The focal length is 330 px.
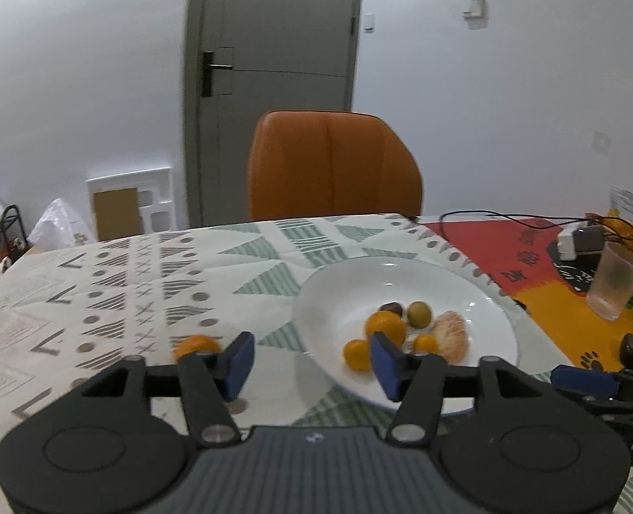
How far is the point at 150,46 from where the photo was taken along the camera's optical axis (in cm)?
112.4

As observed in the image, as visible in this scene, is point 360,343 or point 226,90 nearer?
point 360,343

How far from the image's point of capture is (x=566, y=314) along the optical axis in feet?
1.151

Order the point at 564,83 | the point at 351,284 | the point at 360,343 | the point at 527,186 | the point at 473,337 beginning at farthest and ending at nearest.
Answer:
the point at 527,186
the point at 564,83
the point at 351,284
the point at 473,337
the point at 360,343

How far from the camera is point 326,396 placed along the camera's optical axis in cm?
23.2

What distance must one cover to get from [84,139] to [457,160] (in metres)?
1.644

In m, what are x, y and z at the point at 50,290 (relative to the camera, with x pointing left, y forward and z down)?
(0.329, 0.300, 0.040)

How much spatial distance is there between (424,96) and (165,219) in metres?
1.336

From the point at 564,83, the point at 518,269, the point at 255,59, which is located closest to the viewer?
the point at 518,269

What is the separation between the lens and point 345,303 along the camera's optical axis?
314mm

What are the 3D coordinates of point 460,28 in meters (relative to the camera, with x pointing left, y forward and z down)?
(-0.505, 0.845, -0.804)

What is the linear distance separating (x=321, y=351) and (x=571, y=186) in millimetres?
814

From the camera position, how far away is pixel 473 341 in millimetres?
279

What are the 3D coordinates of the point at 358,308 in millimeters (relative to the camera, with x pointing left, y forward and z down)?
(-42, 318, 51)

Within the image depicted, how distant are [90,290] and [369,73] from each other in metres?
1.561

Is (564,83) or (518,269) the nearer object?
(518,269)

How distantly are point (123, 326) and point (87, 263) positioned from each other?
6.23 inches

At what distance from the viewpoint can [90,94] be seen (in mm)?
1110

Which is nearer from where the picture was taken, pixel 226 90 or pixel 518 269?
pixel 518 269

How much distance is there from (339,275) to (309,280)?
37 millimetres

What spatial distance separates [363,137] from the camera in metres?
0.791

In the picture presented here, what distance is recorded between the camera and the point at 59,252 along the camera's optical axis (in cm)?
37.8

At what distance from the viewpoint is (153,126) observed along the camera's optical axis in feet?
4.336
